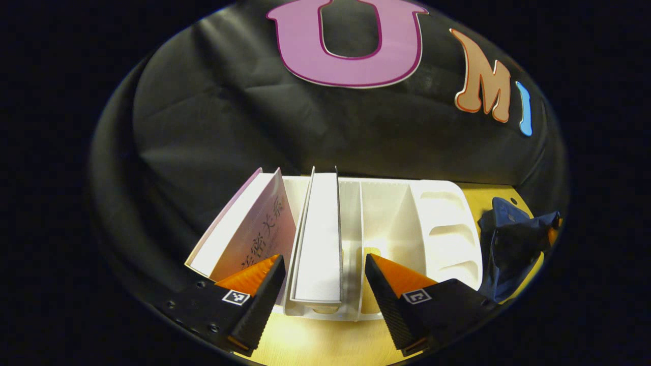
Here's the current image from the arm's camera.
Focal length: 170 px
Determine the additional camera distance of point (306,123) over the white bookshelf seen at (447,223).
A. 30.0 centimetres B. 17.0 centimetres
B
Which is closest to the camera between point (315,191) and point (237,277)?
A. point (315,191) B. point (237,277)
B
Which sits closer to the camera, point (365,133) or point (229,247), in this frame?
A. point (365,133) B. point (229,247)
B
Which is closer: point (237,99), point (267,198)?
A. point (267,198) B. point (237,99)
A
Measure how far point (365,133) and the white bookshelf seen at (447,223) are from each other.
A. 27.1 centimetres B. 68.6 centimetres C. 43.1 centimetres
A
